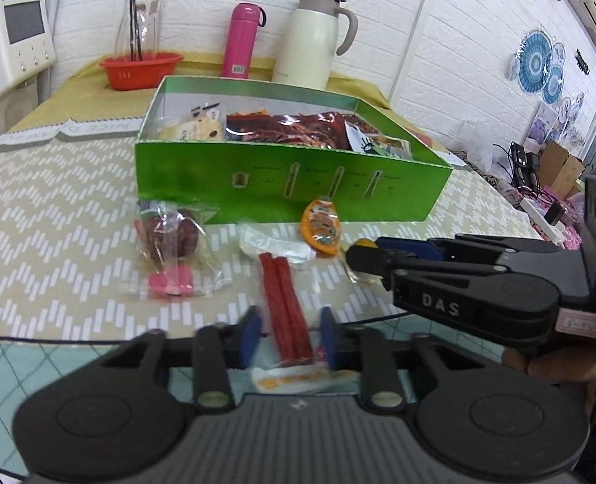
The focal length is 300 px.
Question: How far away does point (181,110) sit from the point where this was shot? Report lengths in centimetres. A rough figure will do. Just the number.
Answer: 33

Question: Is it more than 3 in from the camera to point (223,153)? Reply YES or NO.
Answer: YES

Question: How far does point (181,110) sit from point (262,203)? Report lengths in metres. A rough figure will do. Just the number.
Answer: 0.22

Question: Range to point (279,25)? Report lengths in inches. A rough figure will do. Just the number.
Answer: 23

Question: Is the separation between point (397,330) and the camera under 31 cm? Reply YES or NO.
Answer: YES

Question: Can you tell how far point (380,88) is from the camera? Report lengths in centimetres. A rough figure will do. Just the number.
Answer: 78

